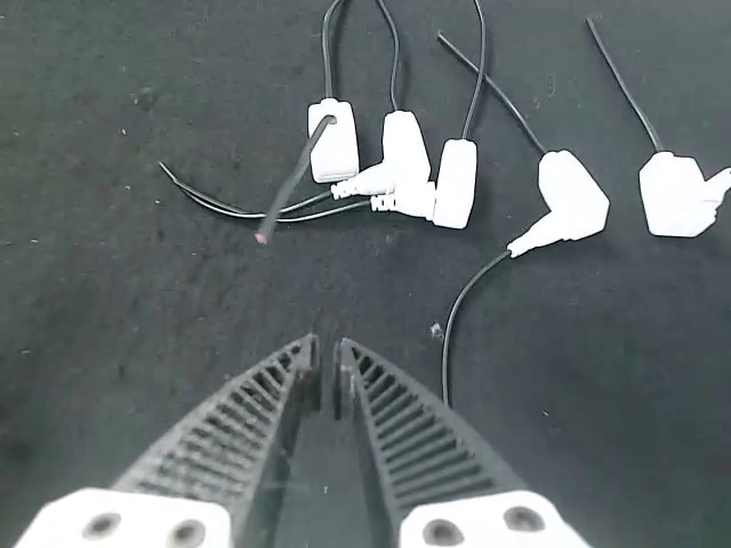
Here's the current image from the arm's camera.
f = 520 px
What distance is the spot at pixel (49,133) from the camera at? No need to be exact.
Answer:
33 cm
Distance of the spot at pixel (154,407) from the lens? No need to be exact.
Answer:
27 cm
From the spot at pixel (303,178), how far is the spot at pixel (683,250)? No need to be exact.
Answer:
22 cm
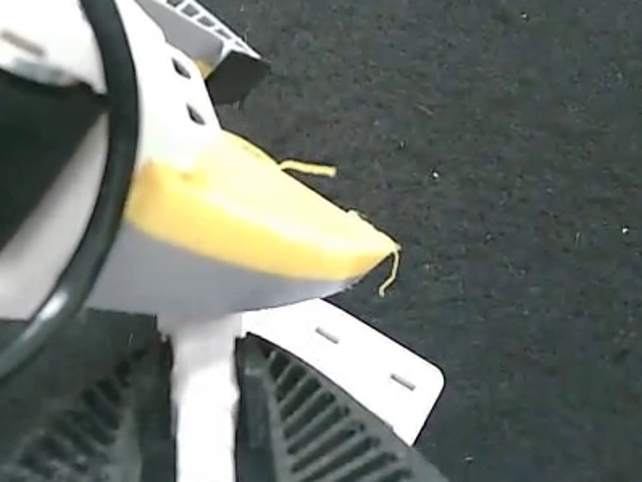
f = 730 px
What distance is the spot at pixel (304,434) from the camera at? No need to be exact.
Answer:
10 cm
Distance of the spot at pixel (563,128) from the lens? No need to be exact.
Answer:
26 cm
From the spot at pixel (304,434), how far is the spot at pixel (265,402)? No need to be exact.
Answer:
1 cm
